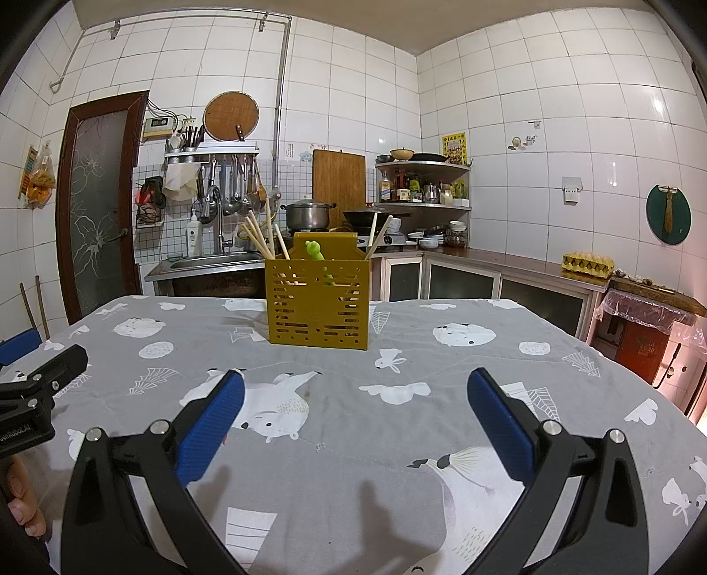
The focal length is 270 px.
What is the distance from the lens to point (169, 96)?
1.08 metres

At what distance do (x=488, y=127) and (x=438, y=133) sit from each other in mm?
516

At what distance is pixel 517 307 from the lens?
568 mm

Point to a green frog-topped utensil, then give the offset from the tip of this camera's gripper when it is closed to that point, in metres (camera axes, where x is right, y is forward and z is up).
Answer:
[315, 249], offset (-0.054, 0.238, 0.092)

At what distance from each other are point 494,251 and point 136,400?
2.05 meters

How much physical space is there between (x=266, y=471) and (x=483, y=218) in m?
2.08

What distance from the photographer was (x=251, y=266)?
3.670 ft

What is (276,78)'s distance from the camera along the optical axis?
1.42m

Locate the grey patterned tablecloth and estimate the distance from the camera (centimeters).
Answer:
[397,442], 21.1 centimeters

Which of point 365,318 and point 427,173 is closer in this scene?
point 365,318

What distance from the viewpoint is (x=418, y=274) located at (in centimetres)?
167.8

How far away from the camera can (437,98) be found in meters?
1.92

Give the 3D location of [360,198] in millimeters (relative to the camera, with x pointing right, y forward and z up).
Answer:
(48, 1966, 689)

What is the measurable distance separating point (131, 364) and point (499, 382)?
1.639 ft

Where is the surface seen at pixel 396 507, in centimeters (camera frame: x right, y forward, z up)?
(2.9, 14.3, -15.1)

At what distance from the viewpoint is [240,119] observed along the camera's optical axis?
4.519ft

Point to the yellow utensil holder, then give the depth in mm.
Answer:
(317, 303), 385 mm

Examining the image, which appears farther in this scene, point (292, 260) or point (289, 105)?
point (289, 105)

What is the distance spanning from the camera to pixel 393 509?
142mm

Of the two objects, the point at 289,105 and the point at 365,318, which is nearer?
the point at 365,318
